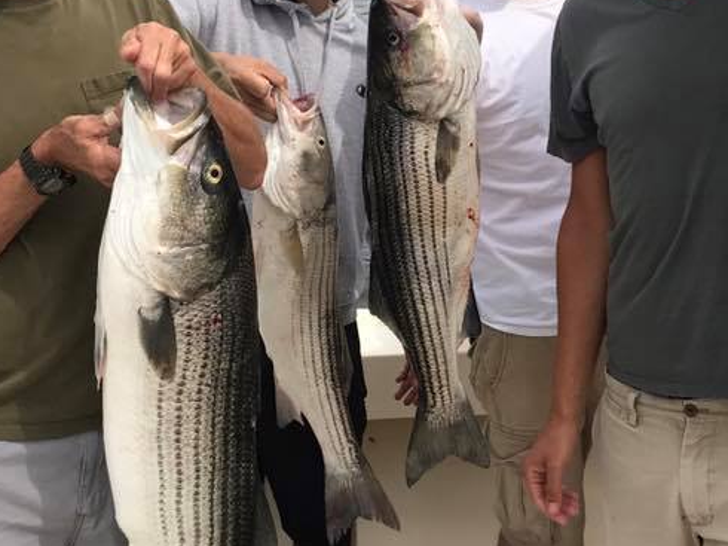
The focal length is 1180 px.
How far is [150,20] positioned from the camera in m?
2.64

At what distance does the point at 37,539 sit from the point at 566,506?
122 centimetres

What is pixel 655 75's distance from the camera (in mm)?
2412

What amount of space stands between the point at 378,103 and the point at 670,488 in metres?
1.19

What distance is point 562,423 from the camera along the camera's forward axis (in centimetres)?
281

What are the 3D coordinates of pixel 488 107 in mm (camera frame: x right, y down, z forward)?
(348, -461, 3287)

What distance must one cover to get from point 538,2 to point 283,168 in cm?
99

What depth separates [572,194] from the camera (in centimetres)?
278

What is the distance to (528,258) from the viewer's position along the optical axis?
3259 millimetres

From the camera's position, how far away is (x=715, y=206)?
7.86ft

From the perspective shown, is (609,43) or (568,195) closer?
(609,43)

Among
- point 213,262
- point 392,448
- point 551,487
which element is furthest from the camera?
point 392,448

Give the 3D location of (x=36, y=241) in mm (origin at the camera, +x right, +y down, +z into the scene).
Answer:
(-683, -65, 2475)

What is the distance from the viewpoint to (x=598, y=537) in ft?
13.3

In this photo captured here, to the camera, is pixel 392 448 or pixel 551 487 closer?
pixel 551 487

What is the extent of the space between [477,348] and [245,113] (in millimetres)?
1153

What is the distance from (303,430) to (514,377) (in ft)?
2.15

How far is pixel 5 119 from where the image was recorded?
7.93 ft

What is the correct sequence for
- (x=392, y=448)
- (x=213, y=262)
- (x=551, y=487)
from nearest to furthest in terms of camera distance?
(x=213, y=262), (x=551, y=487), (x=392, y=448)

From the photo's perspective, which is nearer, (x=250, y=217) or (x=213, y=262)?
(x=213, y=262)

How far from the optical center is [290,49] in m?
3.34

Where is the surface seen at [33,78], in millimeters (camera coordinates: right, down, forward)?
(-681, -401, 2449)

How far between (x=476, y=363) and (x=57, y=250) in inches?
54.5
